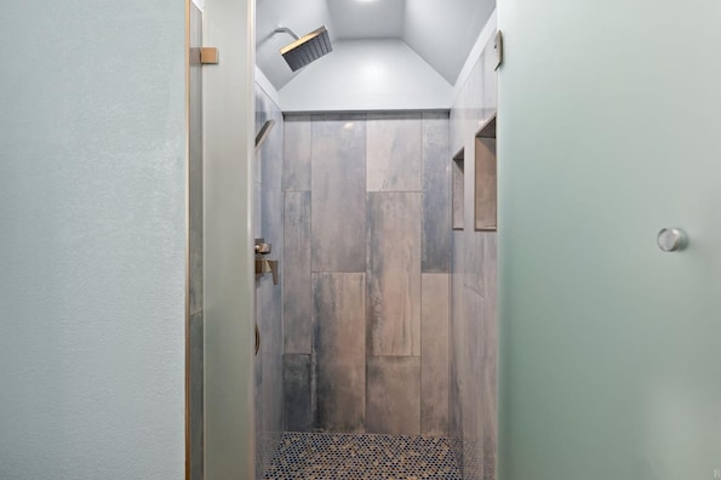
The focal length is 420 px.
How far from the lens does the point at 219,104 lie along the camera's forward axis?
0.98 m

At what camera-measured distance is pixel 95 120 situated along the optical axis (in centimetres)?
95

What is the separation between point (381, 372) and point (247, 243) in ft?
5.58

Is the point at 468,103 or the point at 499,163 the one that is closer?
the point at 499,163

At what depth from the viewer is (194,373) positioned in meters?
0.96

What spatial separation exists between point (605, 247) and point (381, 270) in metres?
1.89

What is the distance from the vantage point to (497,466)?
109 cm

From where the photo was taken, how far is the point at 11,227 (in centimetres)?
98

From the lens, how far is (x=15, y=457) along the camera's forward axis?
3.29 feet

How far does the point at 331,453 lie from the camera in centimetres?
228

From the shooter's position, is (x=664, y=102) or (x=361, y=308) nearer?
(x=664, y=102)

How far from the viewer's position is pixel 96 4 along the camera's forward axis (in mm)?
940

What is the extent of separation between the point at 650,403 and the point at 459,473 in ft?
6.13

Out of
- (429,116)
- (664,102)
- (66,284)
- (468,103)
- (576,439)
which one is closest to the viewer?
(664,102)

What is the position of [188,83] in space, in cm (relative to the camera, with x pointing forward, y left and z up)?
(92, 38, 34)

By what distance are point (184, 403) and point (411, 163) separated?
180 cm

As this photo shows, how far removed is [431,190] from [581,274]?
1.78 metres

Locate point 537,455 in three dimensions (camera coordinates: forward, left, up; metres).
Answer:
(0.83, -0.35, -0.43)

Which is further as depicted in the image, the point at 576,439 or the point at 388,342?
the point at 388,342

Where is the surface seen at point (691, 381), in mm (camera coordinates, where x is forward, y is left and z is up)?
(413, -329, -140)

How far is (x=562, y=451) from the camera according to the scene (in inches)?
28.0

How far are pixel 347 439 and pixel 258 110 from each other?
6.08 feet

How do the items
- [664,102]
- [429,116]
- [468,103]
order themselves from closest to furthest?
[664,102] → [468,103] → [429,116]
